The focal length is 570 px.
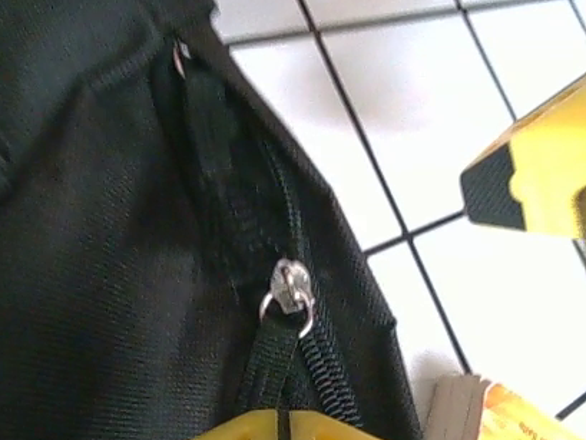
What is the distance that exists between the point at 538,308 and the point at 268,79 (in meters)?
0.16

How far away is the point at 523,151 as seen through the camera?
150 millimetres

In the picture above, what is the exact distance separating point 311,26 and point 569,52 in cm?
17.9

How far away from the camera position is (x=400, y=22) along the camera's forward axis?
11.17 inches

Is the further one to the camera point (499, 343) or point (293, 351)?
point (499, 343)

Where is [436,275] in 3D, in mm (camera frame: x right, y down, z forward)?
(61, 24, 245)

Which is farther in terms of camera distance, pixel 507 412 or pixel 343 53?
pixel 343 53

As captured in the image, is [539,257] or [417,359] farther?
[539,257]

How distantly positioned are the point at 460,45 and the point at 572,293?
5.41 inches

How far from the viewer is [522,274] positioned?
269 mm

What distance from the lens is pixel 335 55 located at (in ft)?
0.85

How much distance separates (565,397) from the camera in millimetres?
258

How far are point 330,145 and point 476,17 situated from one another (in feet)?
0.44

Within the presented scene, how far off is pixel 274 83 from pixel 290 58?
16mm

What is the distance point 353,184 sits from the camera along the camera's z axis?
240 millimetres

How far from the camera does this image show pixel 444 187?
10.37 inches

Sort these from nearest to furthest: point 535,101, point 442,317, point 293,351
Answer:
point 293,351 → point 442,317 → point 535,101

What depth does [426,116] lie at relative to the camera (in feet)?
0.89

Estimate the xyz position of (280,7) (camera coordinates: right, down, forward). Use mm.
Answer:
(-6, -93, 251)

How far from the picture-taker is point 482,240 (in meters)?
0.26

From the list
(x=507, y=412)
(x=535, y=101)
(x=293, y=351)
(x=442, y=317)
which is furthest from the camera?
(x=535, y=101)

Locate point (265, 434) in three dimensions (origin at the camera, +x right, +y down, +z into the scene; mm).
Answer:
(-4, 31, 80)
